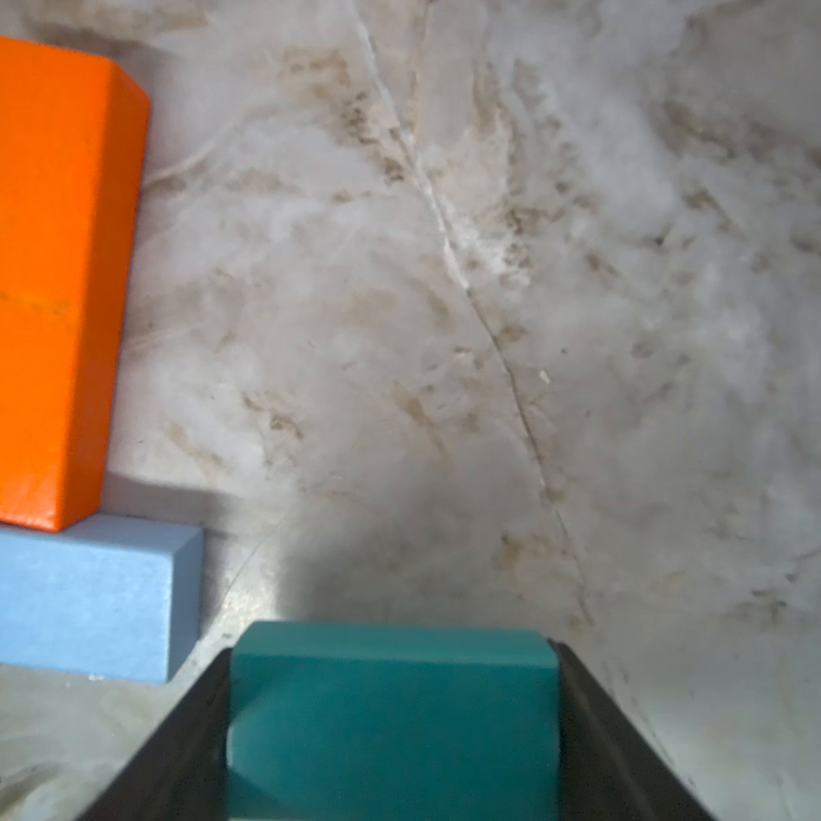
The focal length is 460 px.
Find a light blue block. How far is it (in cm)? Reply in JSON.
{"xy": [81, 600], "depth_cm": 9.7}
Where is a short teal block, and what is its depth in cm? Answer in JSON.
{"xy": [383, 722], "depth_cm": 8.1}
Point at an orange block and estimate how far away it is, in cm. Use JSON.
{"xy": [55, 109], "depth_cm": 8.8}
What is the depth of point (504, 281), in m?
0.103
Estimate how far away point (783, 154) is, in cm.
9.9
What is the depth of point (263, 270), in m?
0.104
